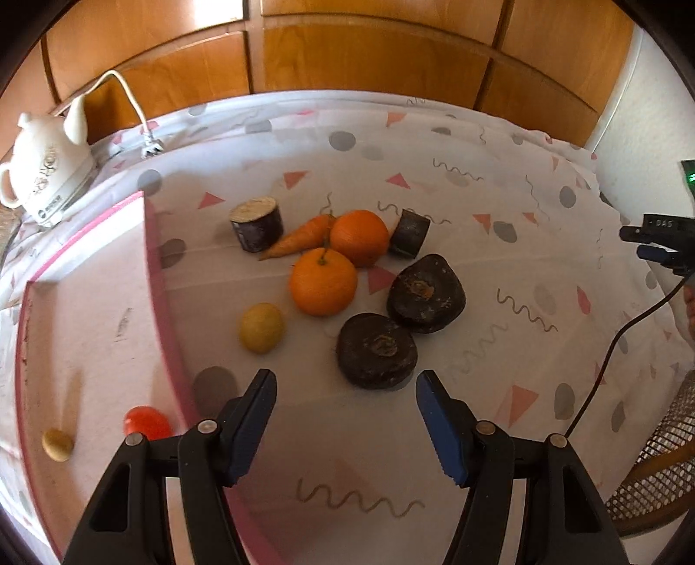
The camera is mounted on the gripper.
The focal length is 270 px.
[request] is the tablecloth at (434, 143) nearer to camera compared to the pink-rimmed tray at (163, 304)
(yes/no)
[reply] No
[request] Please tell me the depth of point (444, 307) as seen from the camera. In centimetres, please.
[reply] 14.7
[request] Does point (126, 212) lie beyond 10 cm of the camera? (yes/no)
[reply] Yes
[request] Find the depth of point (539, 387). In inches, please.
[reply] 5.9
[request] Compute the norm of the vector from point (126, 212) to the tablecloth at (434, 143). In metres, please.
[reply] 0.352
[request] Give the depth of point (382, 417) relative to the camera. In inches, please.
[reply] 5.5
